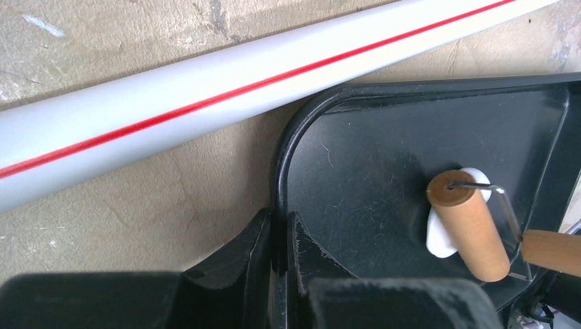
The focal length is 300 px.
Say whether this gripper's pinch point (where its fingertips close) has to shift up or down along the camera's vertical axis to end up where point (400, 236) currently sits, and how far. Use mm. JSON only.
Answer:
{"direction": "down", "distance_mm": 25}

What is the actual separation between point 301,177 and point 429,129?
9.6cm

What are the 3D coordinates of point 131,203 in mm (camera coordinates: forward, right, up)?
(117, -65, -15)

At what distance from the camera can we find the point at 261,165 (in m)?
0.141

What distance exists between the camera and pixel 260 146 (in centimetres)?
13.7

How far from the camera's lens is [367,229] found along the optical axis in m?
0.188

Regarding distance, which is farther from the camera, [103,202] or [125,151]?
[103,202]

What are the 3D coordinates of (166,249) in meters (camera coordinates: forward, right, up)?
(0.130, -0.057, -0.036)

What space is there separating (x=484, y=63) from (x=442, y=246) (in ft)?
0.432

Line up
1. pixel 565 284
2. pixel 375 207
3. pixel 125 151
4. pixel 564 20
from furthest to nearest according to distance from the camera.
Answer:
pixel 565 284 → pixel 564 20 → pixel 375 207 → pixel 125 151

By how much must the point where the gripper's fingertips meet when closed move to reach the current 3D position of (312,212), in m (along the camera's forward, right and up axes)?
(0.014, 0.018, 0.000)

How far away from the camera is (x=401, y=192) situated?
19.4 centimetres

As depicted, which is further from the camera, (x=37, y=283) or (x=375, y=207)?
(x=375, y=207)

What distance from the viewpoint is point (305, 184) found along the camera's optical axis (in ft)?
0.505

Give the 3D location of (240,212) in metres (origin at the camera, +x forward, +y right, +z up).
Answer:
(0.143, -0.027, -0.022)

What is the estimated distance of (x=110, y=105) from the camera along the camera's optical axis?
3.19 inches

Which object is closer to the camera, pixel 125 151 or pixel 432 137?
pixel 125 151

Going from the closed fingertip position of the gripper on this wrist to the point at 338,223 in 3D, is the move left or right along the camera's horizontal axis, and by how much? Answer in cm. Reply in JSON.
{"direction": "right", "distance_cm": 3.3}

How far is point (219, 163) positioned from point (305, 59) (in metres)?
0.058

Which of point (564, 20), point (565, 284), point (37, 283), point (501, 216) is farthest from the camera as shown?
point (565, 284)

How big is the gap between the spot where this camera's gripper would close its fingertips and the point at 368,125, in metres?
0.070

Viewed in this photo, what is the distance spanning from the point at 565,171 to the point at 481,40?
199 mm

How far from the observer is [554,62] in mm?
245

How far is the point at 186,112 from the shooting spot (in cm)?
8.9

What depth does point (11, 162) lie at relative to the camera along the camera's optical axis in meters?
0.073

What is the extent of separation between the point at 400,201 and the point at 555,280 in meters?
0.368

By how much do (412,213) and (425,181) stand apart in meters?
0.024
